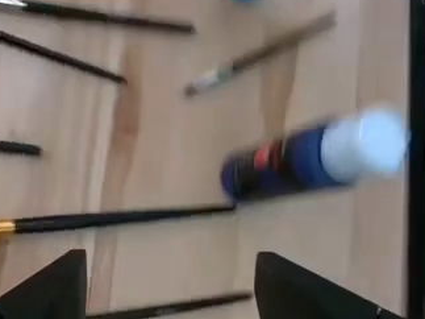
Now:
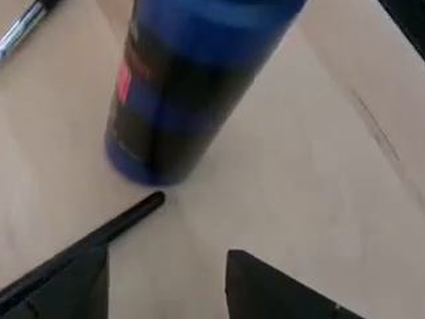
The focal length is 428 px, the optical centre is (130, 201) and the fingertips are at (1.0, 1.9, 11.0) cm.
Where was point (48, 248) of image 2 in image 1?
[170, 200]
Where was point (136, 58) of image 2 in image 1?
[275, 155]
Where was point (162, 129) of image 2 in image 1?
[264, 190]
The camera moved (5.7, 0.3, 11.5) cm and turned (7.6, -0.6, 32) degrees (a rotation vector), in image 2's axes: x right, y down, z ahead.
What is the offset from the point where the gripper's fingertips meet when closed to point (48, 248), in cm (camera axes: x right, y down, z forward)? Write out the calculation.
Same point in image 1: (170, 200)
Lens distortion: small
Corrected for the turn = (170, 200) rotated by (-7.6, 0.6, -32) degrees = (183, 232)
Shift in x = 183 − 48 = 135 px
Pixels from centre = 183 − 130 = 53 px
Depth = (focal length × move right − pixels from centre × move ahead) ÷ shift = (428 × 5.7 − 53 × 11.5) ÷ 135 = (2439.6 − 609.5) ÷ 135 = 1830.1 ÷ 135 = 13.6 cm
Right of the camera = (x − centre x) × depth ÷ focal length = (48 − 130) × 13.6 ÷ 428 = -2.6 cm
Down from the camera = (y − centre y) × depth ÷ focal length = (248 − 201) × 13.6 ÷ 428 = 1.5 cm
Offset = (right, down, depth) − fingertips = (-2.6, 1.5, 13.6) − (1.0, 1.9, 11.0) = (-3.6, -0.4, 2.6) cm
Between the fingers? no
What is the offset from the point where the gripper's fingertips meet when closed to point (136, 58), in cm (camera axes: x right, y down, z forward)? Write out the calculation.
Same point in image 1: (275, 155)
Lens distortion: small
Corrected for the turn = (275, 155) rotated by (-7.6, 0.6, -32) degrees = (247, 139)
Shift in x = 247 − 136 = 111 px
Pixels from centre = 247 − 130 = 117 px
Depth = (focal length × move right − pixels from centre × move ahead) ÷ shift = (428 × 5.7 − 117 × 11.5) ÷ 111 = (2439.6 − 1345.5) ÷ 111 = 1094.1 ÷ 111 = 9.9 cm
Right of the camera = (x − centre x) × depth ÷ focal length = (136 − 130) × 9.9 ÷ 428 = 0.1 cm
Down from the camera = (y − centre y) × depth ÷ focal length = (58 − 201) × 9.9 ÷ 428 = -3.3 cm
Offset = (right, down, depth) − fingertips = (0.1, -3.3, 9.9) − (1.0, 1.9, 11.0) = (-0.9, -5.2, -1.1) cm
Between the fingers? no
